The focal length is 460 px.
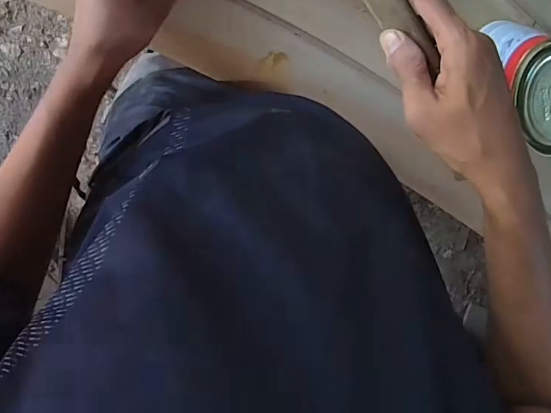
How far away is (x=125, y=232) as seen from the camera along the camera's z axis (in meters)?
0.262

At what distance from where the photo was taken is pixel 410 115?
0.293 metres

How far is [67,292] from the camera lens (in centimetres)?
24.9

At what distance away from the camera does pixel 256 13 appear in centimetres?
43.1

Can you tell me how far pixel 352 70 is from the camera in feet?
1.488

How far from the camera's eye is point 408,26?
29.9 centimetres

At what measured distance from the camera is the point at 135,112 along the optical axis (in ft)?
1.463

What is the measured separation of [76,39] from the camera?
335mm

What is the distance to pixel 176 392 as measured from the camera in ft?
0.569

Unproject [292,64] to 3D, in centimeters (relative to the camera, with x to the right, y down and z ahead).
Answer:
(2.1, -14.1, 45.0)
